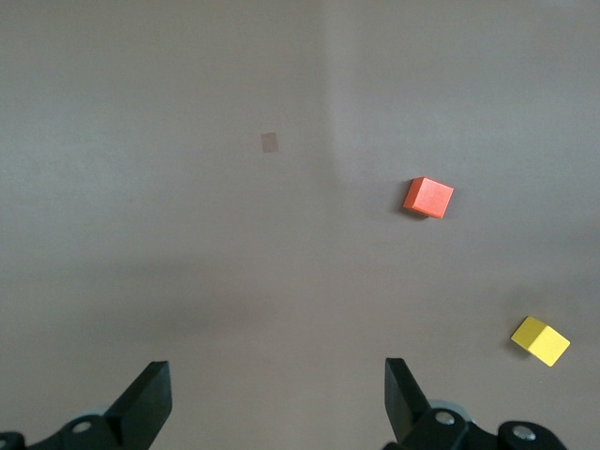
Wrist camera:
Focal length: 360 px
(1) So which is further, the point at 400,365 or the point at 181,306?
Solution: the point at 181,306
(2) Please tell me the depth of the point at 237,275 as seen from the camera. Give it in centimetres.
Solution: ~58.2 centimetres
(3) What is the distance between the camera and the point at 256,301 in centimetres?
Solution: ~58.7 centimetres
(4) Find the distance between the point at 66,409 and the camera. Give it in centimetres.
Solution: ~59.5 centimetres
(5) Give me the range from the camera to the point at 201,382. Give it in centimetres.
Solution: ~59.8 centimetres
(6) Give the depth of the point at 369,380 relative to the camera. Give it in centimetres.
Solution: ~60.6 centimetres
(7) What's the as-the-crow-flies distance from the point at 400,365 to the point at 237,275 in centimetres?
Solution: ~45.2 centimetres
